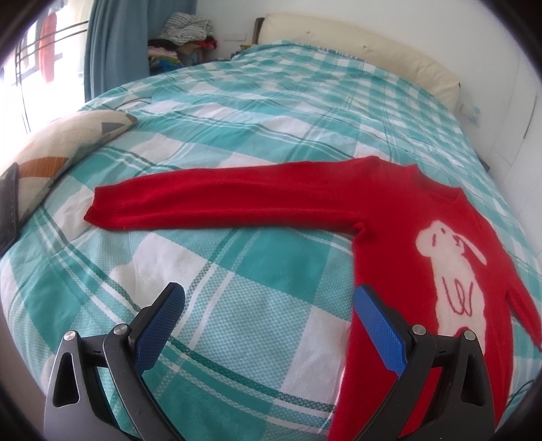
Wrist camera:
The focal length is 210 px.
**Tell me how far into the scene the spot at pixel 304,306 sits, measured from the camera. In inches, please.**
6.2 in

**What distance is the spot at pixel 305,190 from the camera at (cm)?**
24.9 cm

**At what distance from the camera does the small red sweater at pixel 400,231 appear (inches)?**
9.0 in

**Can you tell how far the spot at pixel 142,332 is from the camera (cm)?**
6.3 cm

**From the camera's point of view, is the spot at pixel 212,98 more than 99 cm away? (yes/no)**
No

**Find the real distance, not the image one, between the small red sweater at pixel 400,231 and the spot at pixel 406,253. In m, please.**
0.033 m

